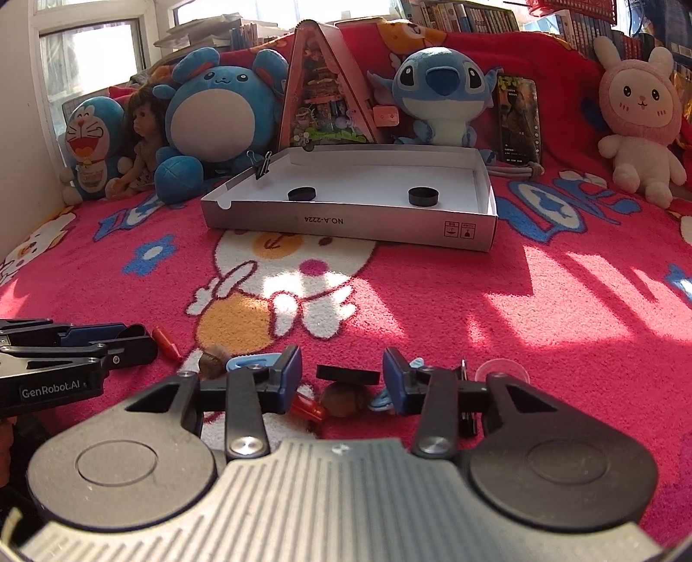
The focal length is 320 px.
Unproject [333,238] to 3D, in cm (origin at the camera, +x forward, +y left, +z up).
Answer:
(30.0, 0.8, 3.5)

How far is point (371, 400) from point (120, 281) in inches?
11.11

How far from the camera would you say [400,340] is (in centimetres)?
19.7

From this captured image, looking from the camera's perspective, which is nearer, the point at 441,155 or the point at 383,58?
the point at 441,155

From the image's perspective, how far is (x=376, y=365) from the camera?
7.25 inches

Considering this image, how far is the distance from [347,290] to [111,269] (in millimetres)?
275

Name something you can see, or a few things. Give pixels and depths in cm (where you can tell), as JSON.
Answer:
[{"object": "clear suction cup", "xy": [501, 366]}, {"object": "black flat cap", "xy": [348, 374], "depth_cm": 15.5}, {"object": "binder clip", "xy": [263, 164], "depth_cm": 42.2}]

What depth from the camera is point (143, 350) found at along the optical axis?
18.2cm

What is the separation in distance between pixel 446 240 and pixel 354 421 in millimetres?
174

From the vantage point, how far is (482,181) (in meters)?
0.34

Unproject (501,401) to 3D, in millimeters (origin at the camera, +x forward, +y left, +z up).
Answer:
(70, -40, -32)

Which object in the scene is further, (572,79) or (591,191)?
(572,79)

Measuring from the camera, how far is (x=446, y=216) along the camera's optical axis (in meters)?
0.25

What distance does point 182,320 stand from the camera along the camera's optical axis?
225 mm

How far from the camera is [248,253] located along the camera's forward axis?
29.4 centimetres

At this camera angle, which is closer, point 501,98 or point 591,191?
point 591,191

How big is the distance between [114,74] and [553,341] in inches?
43.18

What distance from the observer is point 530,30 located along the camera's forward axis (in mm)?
415
